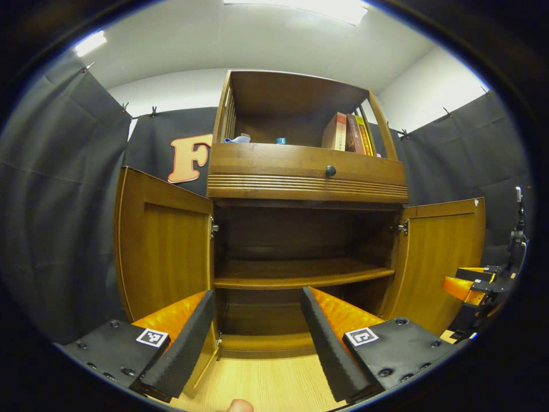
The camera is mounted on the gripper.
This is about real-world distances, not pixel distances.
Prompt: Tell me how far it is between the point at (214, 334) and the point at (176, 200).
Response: Close to 42.9 cm.

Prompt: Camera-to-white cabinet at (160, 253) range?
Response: I don't see any white cabinet in this image.

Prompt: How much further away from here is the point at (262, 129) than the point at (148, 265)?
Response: by 67.4 cm

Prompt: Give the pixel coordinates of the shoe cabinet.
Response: (303, 183)

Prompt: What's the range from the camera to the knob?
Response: 41.2 cm.

